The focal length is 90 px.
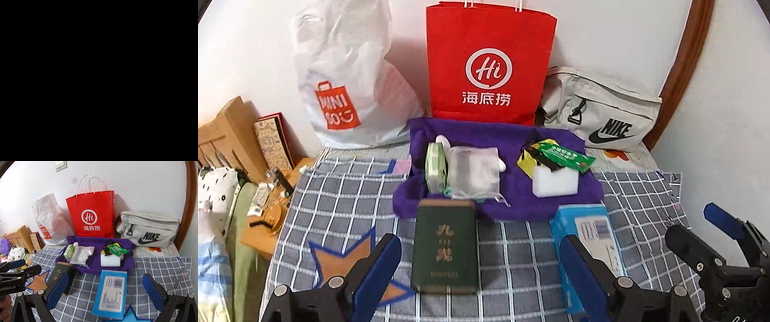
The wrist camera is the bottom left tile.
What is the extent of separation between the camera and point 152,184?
0.35 m

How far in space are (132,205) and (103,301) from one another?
0.50 m

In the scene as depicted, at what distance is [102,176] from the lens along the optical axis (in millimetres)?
392

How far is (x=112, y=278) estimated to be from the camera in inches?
10.40

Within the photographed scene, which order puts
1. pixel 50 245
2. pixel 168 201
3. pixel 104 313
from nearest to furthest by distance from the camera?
pixel 104 313, pixel 168 201, pixel 50 245

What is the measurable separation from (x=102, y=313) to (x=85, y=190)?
1.924 feet

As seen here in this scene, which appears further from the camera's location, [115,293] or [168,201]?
[168,201]

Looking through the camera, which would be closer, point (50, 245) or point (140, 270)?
point (140, 270)

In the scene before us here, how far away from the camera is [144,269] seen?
12.64 inches

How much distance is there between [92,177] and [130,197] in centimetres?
25.1

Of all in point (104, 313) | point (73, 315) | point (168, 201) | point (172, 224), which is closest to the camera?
point (104, 313)

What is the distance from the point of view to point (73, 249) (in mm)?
438

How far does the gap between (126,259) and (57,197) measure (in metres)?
0.59

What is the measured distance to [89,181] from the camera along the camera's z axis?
42.4 centimetres

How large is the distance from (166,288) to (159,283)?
3.8 cm

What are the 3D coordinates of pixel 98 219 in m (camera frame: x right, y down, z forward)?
(-0.003, -0.113, 0.432)

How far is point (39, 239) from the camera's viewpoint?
811mm

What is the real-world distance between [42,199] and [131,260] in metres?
0.51

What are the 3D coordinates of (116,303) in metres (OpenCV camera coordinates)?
(0.046, 0.173, 0.196)

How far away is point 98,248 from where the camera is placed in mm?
462

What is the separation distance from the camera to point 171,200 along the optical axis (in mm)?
357

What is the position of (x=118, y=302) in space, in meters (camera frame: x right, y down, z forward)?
(0.052, 0.171, 0.198)

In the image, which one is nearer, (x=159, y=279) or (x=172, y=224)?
(x=159, y=279)
